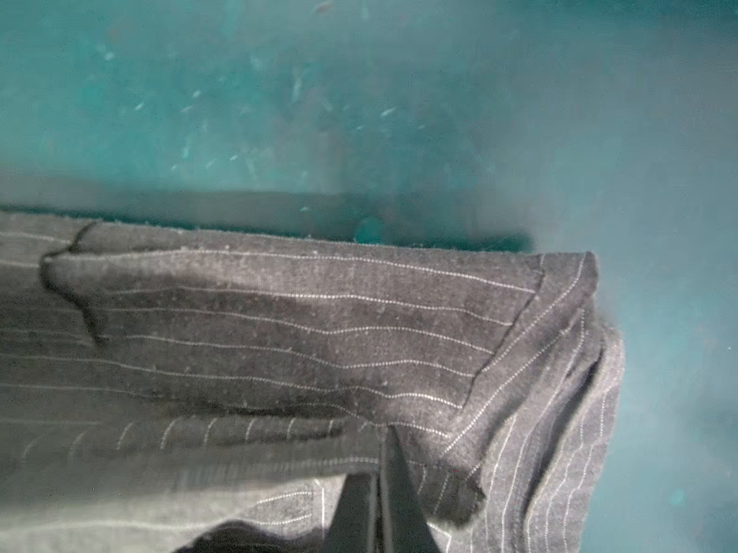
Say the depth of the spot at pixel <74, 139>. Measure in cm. Maybe 10.4cm.
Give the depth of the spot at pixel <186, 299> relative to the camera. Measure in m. It's 0.109m away.
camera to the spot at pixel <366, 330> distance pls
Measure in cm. Its depth is about 11.3cm.
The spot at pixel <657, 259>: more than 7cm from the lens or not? yes
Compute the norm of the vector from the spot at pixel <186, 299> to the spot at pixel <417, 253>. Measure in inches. Roughly 3.3in.
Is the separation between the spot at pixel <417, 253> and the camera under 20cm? yes
